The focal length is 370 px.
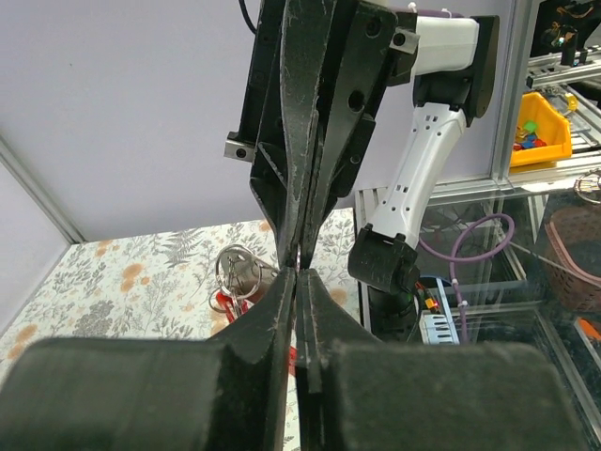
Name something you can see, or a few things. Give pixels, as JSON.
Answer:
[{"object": "metal ring", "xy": [234, 267]}]

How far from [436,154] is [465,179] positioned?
34.0 cm

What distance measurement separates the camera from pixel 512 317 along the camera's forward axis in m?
0.522

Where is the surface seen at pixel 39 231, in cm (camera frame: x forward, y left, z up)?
(86.2, 62.9, -0.2)

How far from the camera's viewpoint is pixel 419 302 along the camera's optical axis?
0.524 m

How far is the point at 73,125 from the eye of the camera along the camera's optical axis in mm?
748

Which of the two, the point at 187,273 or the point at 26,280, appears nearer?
the point at 187,273

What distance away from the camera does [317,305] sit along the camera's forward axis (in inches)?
3.92

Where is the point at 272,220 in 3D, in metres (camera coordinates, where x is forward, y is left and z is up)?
(0.178, 0.015, 0.005)

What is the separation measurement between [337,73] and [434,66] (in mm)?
291

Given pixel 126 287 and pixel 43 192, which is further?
pixel 43 192

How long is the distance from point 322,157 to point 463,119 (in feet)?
1.336

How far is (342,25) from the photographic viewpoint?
15.9cm

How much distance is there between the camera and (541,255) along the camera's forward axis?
60.1 centimetres

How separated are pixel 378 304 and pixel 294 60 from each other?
438 mm

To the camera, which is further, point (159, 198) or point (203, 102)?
point (159, 198)

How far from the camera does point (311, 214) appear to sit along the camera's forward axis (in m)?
0.151

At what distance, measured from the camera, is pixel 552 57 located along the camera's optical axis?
1.078 metres
